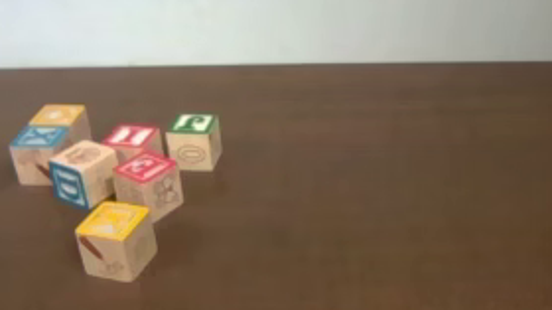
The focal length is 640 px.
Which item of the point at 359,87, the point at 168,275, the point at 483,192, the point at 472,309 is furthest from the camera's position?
the point at 359,87

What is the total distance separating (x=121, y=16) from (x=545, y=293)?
0.45 metres

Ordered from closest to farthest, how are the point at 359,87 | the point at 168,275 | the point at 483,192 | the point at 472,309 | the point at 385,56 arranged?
the point at 472,309
the point at 168,275
the point at 483,192
the point at 359,87
the point at 385,56

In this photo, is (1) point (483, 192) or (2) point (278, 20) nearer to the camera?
(1) point (483, 192)

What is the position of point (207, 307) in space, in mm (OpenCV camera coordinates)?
(-35, 81, 352)

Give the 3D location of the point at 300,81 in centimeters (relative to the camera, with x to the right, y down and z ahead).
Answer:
(2.5, -6.8, 59.5)

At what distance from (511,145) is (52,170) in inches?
13.02

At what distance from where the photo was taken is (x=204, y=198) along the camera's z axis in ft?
1.44

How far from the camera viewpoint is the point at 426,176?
0.45 m

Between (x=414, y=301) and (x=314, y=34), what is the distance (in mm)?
335

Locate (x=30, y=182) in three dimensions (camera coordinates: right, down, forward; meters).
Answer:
(-0.167, 0.019, 0.466)

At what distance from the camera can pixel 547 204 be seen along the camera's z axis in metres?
0.41

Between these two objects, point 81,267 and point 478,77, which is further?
point 478,77

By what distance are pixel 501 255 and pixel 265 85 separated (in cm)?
28.9

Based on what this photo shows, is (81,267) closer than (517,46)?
Yes

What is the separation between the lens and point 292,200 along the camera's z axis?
1.416 feet

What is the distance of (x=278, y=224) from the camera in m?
0.41

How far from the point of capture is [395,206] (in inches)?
16.55

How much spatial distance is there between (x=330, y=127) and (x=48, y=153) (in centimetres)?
20.7

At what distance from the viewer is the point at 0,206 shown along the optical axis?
0.45 metres

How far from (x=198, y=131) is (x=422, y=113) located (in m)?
0.19

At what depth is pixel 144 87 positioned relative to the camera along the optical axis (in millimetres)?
598

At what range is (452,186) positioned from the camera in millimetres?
435
